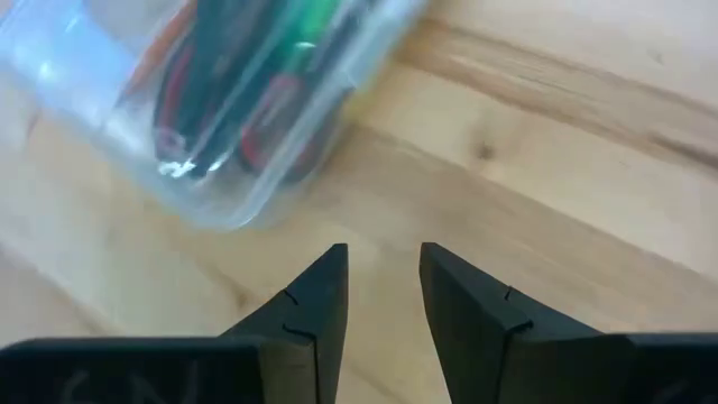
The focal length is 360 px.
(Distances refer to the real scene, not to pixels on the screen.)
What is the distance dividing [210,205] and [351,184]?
0.066 m

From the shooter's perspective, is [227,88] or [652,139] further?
[227,88]

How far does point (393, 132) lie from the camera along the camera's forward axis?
155mm

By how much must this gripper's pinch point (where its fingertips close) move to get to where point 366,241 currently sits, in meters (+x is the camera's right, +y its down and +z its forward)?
(-0.007, -0.003, 0.041)

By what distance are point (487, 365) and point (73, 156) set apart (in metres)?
0.214

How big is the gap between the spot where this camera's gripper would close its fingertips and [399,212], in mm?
44

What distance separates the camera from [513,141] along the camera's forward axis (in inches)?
5.72

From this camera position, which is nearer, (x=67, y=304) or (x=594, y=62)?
(x=594, y=62)

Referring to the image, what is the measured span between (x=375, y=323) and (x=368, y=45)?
4.68 inches

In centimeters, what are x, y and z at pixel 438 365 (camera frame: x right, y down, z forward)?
(3.0, 6.2, 13.9)

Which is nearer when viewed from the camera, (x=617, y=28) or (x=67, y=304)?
(x=617, y=28)

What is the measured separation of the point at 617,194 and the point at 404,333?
0.316 ft

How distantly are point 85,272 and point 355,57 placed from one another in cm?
16.3

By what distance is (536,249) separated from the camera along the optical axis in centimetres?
13.8

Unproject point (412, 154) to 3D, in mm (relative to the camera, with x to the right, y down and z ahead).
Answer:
(22, -20, 152)

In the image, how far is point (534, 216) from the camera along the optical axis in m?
0.140

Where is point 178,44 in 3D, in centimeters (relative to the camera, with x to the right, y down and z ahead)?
(-8.7, -7.7, 17.4)

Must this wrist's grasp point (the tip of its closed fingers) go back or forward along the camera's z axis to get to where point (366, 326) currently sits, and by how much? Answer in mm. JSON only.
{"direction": "forward", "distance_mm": 37}

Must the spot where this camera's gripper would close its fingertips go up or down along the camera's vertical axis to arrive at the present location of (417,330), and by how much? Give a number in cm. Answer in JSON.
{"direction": "down", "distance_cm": 3.1}

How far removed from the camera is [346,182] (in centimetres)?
15.6

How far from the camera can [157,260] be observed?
167 mm

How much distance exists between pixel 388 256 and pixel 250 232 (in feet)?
0.202

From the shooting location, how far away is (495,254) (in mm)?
141

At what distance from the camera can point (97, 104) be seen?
186 millimetres

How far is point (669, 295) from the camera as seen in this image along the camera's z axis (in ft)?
0.419
